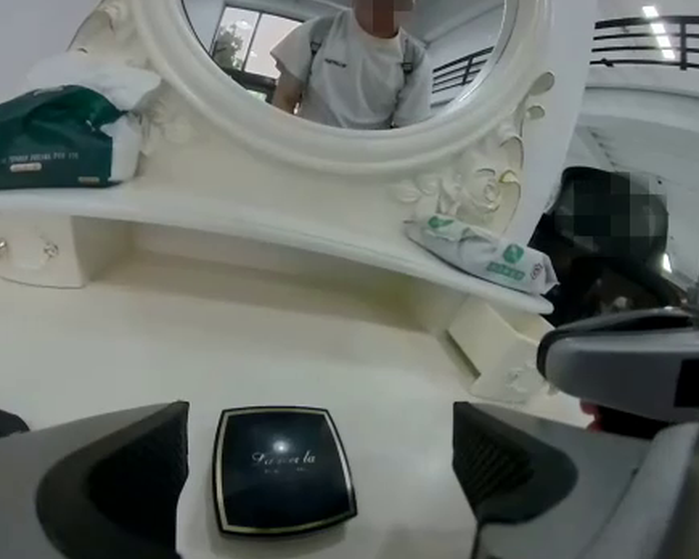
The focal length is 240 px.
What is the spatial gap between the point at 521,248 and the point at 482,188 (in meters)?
0.105

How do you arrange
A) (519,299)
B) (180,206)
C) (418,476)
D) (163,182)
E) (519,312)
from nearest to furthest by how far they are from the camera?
(418,476)
(180,206)
(163,182)
(519,299)
(519,312)

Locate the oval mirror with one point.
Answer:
[352, 10]

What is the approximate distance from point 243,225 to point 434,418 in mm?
219

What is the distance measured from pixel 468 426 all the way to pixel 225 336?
183 mm

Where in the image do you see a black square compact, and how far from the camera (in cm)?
(283,468), 9.4 cm

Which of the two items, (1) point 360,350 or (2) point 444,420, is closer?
(2) point 444,420

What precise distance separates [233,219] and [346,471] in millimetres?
178

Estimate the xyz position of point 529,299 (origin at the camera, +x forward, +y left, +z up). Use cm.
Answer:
(27.4, -22.8, -2.3)

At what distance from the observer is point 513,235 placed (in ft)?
1.424

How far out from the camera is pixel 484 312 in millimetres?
247

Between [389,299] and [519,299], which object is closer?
[519,299]

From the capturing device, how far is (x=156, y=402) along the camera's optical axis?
11.3cm

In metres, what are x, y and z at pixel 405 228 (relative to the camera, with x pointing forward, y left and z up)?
(0.319, -0.075, 0.067)

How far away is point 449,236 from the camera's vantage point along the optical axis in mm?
242

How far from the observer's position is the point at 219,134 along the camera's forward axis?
0.698 ft

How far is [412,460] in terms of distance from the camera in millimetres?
144

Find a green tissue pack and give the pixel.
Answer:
[42,137]

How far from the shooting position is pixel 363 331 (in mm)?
260

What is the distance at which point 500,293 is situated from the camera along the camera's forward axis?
248 millimetres
